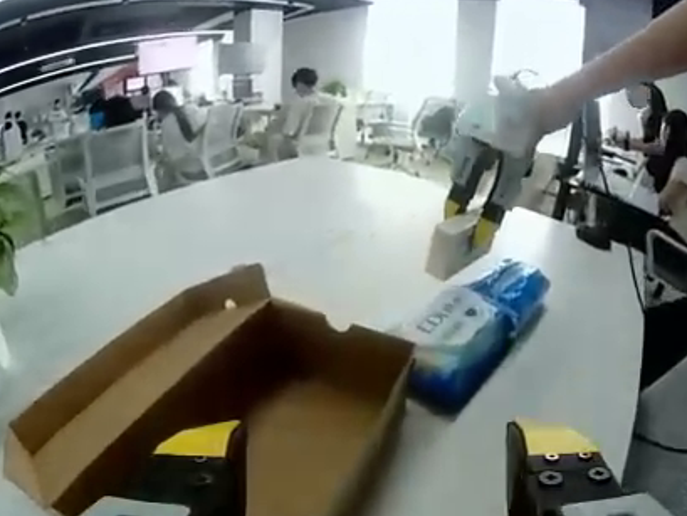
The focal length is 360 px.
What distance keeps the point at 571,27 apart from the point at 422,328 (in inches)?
188.61

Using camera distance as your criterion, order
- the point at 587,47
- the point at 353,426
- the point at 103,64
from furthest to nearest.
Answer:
the point at 103,64 → the point at 587,47 → the point at 353,426

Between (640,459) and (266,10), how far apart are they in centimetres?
696.3

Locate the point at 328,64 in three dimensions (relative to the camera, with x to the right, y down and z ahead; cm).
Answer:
(-29.9, -329.9, 545.6)

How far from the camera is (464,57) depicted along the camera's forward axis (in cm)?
409.7

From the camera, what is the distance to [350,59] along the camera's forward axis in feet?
17.042

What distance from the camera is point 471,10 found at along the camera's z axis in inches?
147.75

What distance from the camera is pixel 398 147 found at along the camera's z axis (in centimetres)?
419.7

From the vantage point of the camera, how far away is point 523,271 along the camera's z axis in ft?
1.491

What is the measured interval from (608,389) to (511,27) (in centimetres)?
483.8

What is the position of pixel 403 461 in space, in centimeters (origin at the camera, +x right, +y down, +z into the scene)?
(5.2, 18.0, 27.7)

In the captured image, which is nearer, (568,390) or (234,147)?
(568,390)

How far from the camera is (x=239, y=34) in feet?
17.281

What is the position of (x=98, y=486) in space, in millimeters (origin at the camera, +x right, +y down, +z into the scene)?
(-178, 157, 167)

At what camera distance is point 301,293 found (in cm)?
51.8

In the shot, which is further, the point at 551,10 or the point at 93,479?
the point at 551,10

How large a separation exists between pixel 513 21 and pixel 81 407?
5.152m

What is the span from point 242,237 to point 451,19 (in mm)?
4935

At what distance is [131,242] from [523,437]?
2.564 ft

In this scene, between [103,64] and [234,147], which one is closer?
[234,147]

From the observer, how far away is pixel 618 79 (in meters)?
0.255

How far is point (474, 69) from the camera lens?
4.073m

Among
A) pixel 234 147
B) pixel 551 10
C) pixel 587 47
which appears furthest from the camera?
pixel 551 10
